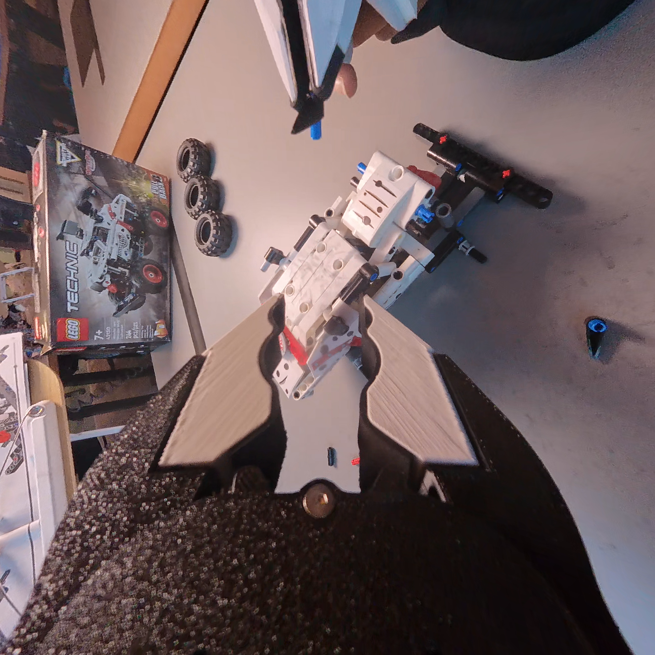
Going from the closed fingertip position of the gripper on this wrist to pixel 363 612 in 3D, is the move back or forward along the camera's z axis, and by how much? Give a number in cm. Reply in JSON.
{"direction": "back", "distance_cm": 11.3}

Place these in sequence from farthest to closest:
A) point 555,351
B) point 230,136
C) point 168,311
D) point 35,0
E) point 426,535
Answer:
point 35,0, point 168,311, point 230,136, point 555,351, point 426,535

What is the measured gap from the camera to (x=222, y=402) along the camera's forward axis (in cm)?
7.7

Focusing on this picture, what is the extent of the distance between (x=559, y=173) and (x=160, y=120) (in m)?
0.57

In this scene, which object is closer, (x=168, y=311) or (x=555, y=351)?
(x=555, y=351)

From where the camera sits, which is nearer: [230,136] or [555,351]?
[555,351]

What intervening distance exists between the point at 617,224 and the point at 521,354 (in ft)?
0.27

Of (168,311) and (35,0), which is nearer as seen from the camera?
(168,311)

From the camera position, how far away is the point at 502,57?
0.17 metres

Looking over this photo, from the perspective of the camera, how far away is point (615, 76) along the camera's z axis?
145 mm

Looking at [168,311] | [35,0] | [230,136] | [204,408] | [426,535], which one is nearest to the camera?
[426,535]

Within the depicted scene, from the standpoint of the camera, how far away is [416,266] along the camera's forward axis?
14.8 centimetres

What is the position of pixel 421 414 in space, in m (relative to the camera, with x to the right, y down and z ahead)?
(0.025, 0.024, 0.074)

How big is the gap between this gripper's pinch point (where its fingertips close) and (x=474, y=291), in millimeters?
105

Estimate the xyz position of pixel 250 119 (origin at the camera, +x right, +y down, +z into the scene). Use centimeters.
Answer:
(-9.0, -24.3, 32.2)

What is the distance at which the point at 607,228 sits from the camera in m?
0.15

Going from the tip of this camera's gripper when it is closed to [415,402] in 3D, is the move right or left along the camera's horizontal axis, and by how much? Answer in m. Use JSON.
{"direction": "right", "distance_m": 0.025}

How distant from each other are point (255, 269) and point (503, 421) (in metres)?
0.30

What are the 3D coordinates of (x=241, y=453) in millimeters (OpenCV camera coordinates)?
(-20, 30, 65)

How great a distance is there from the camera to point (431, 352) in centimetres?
9.7

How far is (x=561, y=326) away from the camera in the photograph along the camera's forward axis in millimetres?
160

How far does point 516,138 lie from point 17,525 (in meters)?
0.49

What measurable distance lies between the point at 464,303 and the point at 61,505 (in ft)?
1.28

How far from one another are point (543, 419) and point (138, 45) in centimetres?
69.5

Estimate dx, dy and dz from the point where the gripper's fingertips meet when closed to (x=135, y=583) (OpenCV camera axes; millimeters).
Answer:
(-29, 54, -111)

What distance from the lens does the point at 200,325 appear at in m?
0.40

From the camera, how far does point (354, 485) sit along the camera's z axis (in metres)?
0.24
